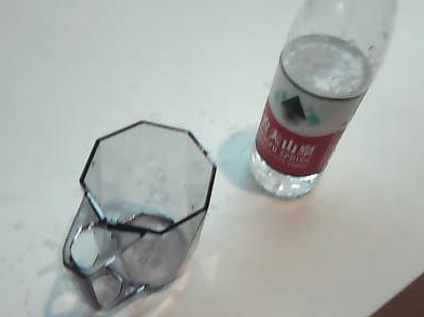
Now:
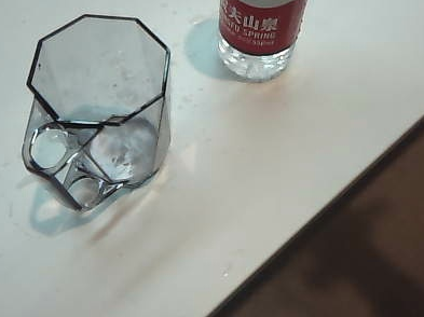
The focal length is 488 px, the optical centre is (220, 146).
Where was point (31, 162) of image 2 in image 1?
[70, 258]
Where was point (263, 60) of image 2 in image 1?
[293, 180]
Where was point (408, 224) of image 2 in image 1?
out of view
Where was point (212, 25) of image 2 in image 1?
[245, 138]
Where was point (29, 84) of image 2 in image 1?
[82, 181]
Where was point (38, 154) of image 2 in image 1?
[74, 250]
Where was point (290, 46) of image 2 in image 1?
[321, 171]
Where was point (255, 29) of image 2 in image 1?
[292, 152]
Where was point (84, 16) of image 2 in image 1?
[140, 123]
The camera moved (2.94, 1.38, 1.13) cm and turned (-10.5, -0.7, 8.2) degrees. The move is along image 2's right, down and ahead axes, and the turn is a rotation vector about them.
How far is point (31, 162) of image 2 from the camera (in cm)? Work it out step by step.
In image 1: (70, 258)
Lens distortion: small
Without the rotation = (70, 258) rotated by (10.5, 0.7, -8.2) degrees = (91, 186)
Shift in x = 91 - 31 = 60 px
Pixels from centre = 91 - 220 = -129 px
Depth = (focal length · move right - pixels from centre · move ahead) / shift = (488 · 2.94 - (-129) · 1.13) / 60 = (1434.72 - (-145.77)) / 60 = 1580.49 / 60 = 26.3 cm
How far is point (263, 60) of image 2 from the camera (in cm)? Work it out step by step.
In image 1: (293, 180)
Lens distortion: small
Without the rotation = (293, 180) rotated by (10.5, 0.7, -8.2) degrees = (297, 79)
Shift in x = 297 - 263 = 34 px
Pixels from centre = 297 - 220 = 77 px
Depth = (focal length · move right - pixels from centre · move ahead) / shift = (488 · 2.94 - 77 · 1.13) / 34 = (1434.72 - 87.01) / 34 = 1347.71 / 34 = 39.6 cm
